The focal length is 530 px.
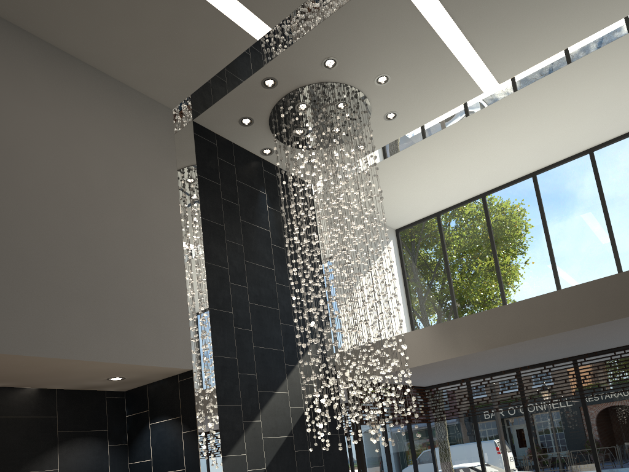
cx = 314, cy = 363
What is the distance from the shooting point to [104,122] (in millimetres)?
5439

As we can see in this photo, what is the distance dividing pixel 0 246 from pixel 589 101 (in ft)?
23.8

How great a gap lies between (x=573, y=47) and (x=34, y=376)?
683 centimetres

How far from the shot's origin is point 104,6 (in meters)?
4.81

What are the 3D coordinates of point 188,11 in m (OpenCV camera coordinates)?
(-1.18, -3.30, 4.97)

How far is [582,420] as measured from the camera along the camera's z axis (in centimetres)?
804

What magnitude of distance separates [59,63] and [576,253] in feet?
24.2

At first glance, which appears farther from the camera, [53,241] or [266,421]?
[266,421]

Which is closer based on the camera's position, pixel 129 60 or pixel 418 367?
pixel 129 60

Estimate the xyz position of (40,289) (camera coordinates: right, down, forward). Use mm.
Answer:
(-2351, -635, 4540)

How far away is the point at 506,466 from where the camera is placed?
342 inches

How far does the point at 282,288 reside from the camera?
7166 millimetres

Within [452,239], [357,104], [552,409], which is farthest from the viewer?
[452,239]

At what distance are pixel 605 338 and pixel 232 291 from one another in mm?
4832

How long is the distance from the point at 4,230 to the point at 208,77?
2849 mm

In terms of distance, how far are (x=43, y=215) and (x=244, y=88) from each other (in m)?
2.78

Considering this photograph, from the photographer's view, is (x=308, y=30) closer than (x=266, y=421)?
Yes

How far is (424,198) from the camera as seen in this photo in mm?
9196

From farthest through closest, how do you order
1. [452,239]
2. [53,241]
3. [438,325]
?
[452,239] → [438,325] → [53,241]

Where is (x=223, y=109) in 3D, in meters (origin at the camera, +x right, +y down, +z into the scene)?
(-1.09, -3.05, 6.35)

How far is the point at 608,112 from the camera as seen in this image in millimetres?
7374

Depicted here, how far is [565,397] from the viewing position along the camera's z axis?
26.7ft

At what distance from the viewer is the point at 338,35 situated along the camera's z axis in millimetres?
5473
